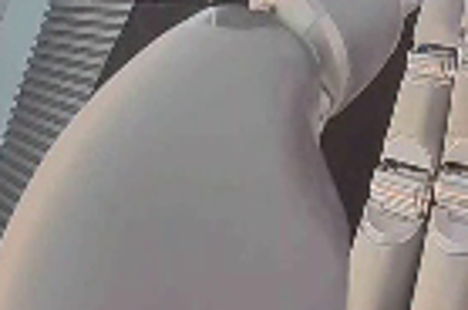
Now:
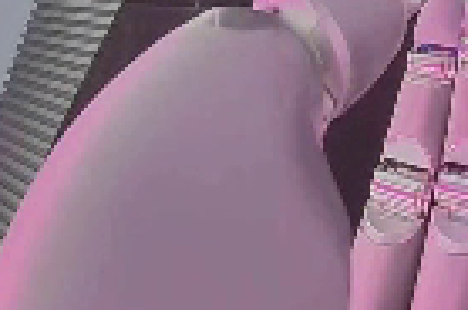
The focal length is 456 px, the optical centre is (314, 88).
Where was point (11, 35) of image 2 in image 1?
[25, 37]
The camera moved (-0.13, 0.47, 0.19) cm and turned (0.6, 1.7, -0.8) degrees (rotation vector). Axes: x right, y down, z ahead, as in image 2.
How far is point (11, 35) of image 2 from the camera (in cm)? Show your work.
Match in image 1: (25, 37)
Lens distortion: too large to triangulate
Depth by eye ≈ 126.8 cm
